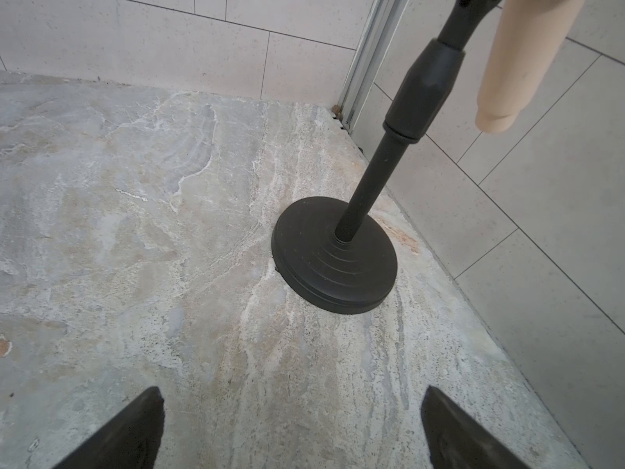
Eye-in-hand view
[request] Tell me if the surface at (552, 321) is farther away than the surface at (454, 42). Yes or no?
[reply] Yes
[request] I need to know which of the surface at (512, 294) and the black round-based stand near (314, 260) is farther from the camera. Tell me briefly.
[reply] It's the surface at (512, 294).
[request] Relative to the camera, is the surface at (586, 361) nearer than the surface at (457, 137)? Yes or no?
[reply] Yes
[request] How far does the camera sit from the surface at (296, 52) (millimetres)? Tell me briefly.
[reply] Depth: 412 mm.
